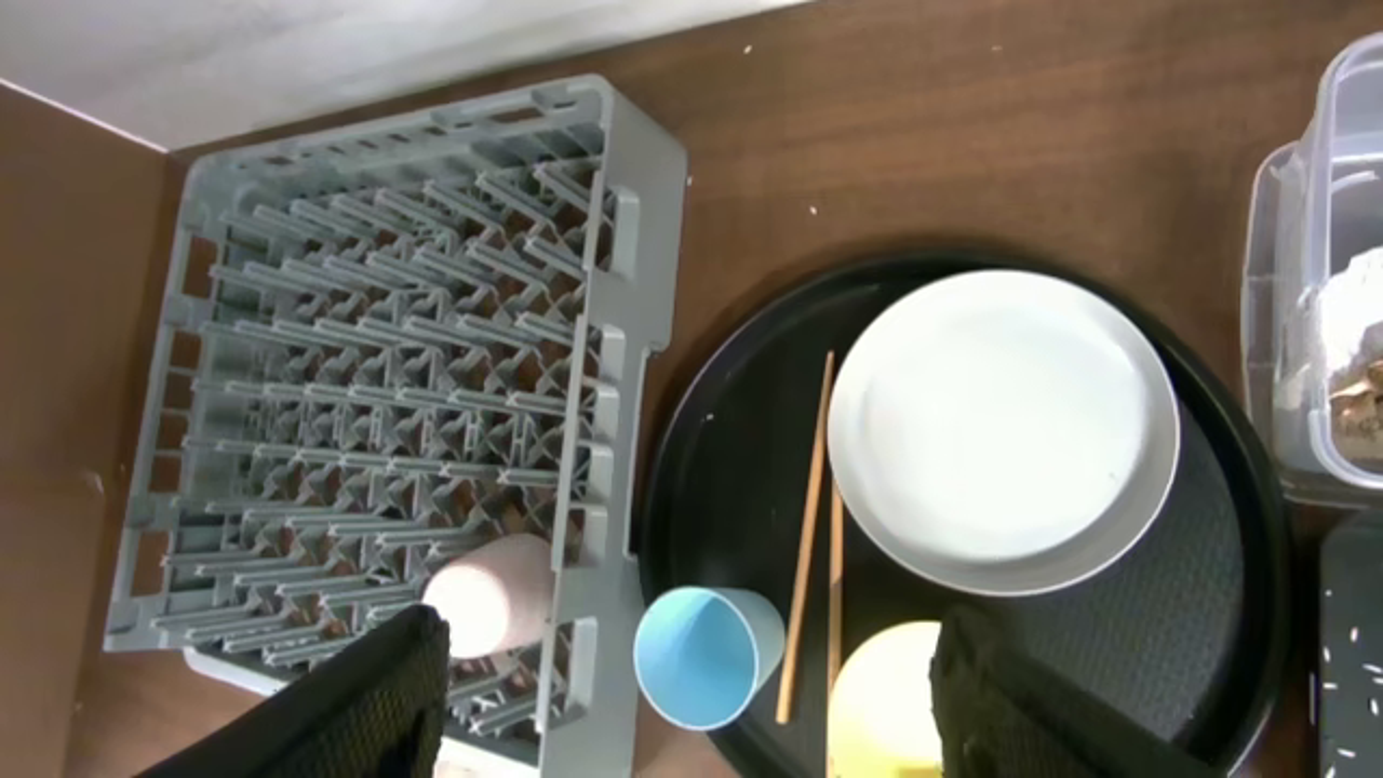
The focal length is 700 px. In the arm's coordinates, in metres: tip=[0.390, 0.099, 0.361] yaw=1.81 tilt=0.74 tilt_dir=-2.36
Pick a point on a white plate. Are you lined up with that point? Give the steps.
White plate: pixel (1005, 428)
Where the gripper would land, going straight down: (948, 548)
Error right in the image ~ 0.037 m
Error up in the image ~ 0.070 m
Image right, in the arm's axes = (cos(yaw), sin(yaw)) = (cos(1.81), sin(1.81)) = (-0.237, 0.972)
Image up, in the arm's axes = (-sin(yaw), cos(yaw)) = (-0.972, -0.237)
Move = error right * image right + error up * image up = 0.037 * (-0.237, 0.972) + 0.070 * (-0.972, -0.237) = (-0.077, 0.019) m
Target = tip + move = (0.390, 0.099) + (-0.077, 0.019) = (0.313, 0.118) m
Length of the move = sqrt((-0.077)**2 + 0.019**2) = 0.079 m
Lined up (within 0.02 m)? 0.079 >= 0.02, so no
